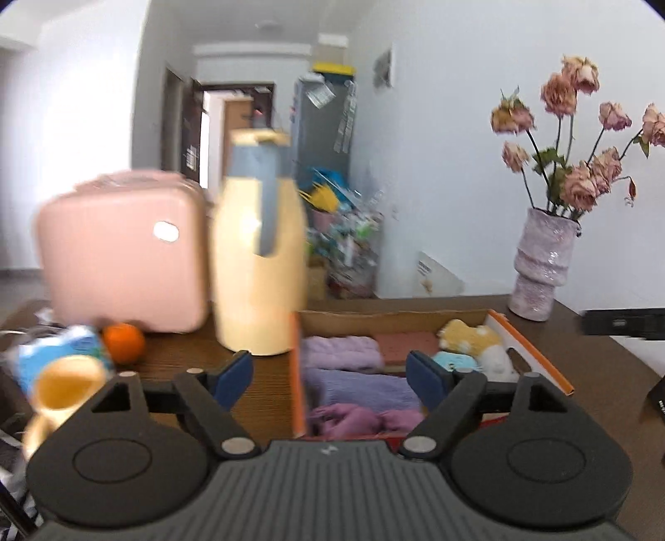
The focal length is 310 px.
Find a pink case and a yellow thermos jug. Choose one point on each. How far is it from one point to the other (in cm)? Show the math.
Pink case: at (121, 258), depth ≈ 37.8 cm
Yellow thermos jug: at (258, 266), depth ≈ 38.8 cm
Gap across the image ≈ 21.4 cm
Depth gap = 38.8 - 37.8 = 1.0 cm
Total distance = √(gap across the image² + depth gap²) = √(21.4² + 1.0²) = 21.4 cm
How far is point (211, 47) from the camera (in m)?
3.24
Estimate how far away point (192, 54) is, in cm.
317.8
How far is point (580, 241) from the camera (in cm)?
64.0
